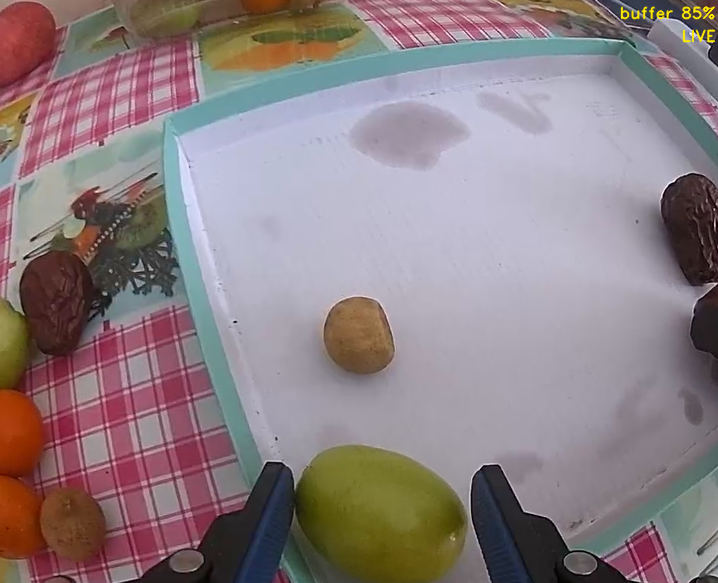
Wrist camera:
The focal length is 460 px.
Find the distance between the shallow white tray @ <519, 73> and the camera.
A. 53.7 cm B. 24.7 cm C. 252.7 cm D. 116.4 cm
B
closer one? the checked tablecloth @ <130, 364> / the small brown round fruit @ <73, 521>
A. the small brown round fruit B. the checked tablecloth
A
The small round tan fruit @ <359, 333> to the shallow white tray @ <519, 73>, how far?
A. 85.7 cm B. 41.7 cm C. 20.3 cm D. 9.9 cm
C
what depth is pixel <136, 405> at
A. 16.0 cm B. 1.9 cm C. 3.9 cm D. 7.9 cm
A
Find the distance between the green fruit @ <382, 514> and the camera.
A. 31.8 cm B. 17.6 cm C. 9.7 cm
C
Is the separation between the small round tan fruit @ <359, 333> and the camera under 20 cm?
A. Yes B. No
A
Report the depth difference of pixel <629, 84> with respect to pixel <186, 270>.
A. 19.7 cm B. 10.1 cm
B
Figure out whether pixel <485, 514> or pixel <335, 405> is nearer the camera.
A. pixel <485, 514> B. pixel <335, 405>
A
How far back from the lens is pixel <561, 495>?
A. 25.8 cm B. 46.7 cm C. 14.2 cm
C
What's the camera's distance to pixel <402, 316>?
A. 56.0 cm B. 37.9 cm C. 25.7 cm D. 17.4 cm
D
